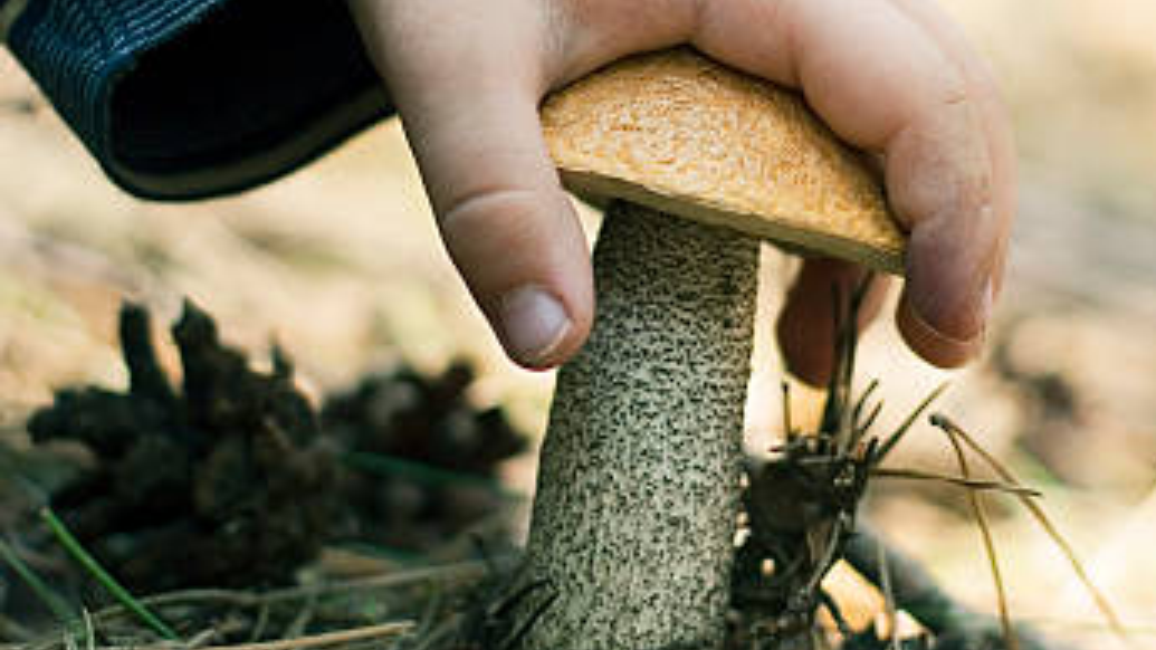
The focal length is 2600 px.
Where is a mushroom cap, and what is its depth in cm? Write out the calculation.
Location: (718, 155)
Edges: (547, 98), (906, 239)
Size in pixels = √((906 - 547)² + (239 - 98)²) = 386 px
True size ≈ 5.4 cm
Depth = focal length · true size / size in pixels = 2600 · 5.4 / 386 = 36.4 cm
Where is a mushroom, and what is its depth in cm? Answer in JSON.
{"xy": [665, 383], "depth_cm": 38.9}
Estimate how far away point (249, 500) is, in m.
0.429
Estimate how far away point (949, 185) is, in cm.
37.5
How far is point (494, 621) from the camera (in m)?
0.392
